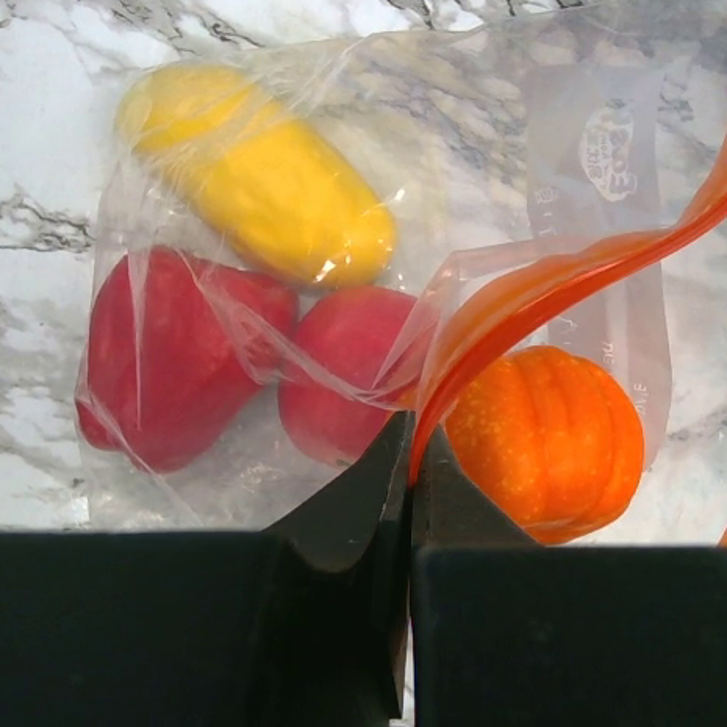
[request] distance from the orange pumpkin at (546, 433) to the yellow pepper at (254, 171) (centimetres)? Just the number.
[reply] 15.6
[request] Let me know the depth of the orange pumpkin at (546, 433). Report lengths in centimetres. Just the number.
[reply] 16.6
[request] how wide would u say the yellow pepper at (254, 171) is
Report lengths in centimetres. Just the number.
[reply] 5.8
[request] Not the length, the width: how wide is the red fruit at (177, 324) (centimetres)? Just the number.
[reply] 6.6
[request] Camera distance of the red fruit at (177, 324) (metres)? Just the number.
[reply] 0.228
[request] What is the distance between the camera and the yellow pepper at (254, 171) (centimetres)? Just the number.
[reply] 23.9
